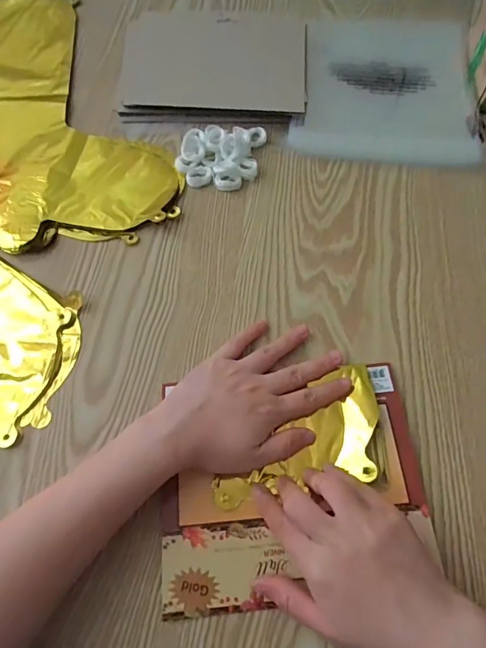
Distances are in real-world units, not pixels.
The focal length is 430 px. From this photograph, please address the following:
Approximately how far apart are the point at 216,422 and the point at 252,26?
20.10 inches

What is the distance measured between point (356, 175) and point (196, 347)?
0.840 ft

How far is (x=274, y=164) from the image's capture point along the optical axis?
0.461 metres

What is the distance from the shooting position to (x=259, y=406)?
12.61 inches

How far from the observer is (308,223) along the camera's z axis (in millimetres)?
428

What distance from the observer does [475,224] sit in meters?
0.428

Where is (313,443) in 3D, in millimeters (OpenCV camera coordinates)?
(55, 93, 333)

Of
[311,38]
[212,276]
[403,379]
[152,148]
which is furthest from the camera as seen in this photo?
[311,38]

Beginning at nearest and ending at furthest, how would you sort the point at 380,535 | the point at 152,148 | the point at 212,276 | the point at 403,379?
1. the point at 380,535
2. the point at 403,379
3. the point at 212,276
4. the point at 152,148

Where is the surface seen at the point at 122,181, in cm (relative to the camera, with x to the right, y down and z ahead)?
(-12.6, -15.0, 44.4)

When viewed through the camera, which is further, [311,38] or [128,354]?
[311,38]

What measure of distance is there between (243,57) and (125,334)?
38.9 centimetres

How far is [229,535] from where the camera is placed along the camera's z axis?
0.306 m

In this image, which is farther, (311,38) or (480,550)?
(311,38)

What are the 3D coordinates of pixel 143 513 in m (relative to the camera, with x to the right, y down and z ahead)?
(-0.074, 0.140, 0.317)

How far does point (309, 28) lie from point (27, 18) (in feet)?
1.254

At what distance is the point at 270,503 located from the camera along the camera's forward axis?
1.009ft

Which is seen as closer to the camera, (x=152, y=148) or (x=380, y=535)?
(x=380, y=535)

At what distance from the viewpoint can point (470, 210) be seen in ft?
1.428

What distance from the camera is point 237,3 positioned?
588mm

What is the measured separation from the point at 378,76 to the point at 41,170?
413mm

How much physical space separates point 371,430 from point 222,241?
0.725ft

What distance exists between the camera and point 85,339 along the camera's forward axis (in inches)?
14.78
